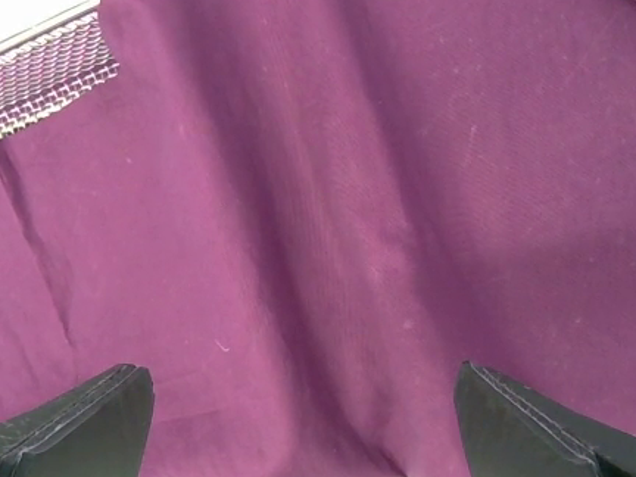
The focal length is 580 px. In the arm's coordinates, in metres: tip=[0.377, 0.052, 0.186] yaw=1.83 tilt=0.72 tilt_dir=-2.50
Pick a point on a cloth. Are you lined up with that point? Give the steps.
Cloth: at (351, 167)
Going straight down, the gripper lands at: (379, 285)
Error right in the picture ≈ -0.018 m
Error up in the picture ≈ 0.052 m
Picture right, in the arm's axes = (cos(yaw), sin(yaw)) = (cos(1.83), sin(1.83)) = (-0.256, 0.967)
Picture up, in the arm's axes = (-sin(yaw), cos(yaw)) = (-0.967, -0.256)
Move = error right * picture right + error up * picture up = -0.018 * (-0.256, 0.967) + 0.052 * (-0.967, -0.256) = (-0.046, -0.031) m
Goal = tip + move = (0.377, 0.052) + (-0.046, -0.031) = (0.331, 0.021) m
Distance to move = sqrt((-0.046)^2 + (-0.031)^2) = 0.055 m
Lined up (within 0.02 m)? 0.055 >= 0.02, so no
